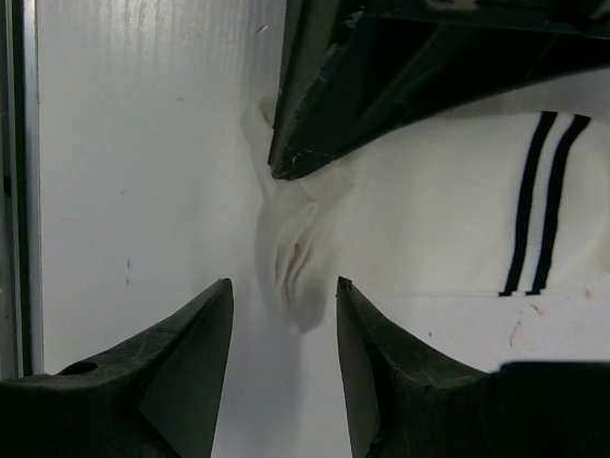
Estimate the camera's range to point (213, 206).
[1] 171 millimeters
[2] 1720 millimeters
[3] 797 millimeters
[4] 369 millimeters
[1]
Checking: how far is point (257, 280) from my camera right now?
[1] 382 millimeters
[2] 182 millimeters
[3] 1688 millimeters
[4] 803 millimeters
[2]
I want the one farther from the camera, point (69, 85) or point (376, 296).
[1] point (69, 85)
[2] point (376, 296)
[2]
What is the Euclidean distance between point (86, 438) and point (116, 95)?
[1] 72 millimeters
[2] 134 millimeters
[2]
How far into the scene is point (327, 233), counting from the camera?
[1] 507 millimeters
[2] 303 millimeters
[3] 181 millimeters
[3]
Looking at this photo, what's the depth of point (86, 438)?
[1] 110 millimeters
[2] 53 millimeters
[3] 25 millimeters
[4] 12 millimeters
[2]
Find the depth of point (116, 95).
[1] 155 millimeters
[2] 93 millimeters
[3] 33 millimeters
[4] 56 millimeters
[1]
